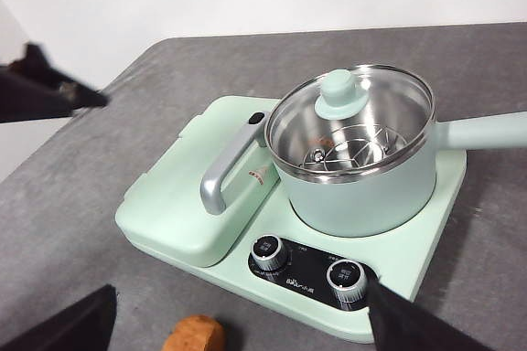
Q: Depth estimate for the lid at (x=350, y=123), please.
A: The camera is 15.2 inches from the lid at (x=350, y=123).
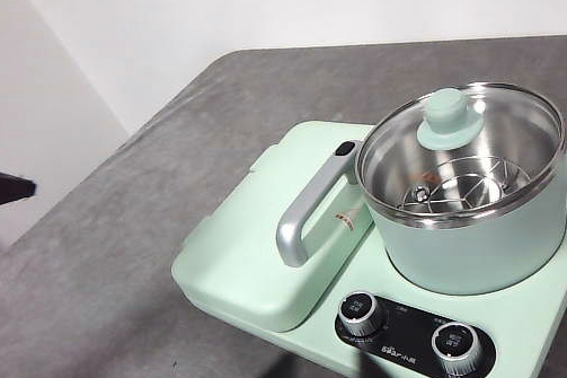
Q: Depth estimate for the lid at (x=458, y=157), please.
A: The camera is 15.2 inches from the lid at (x=458, y=157).
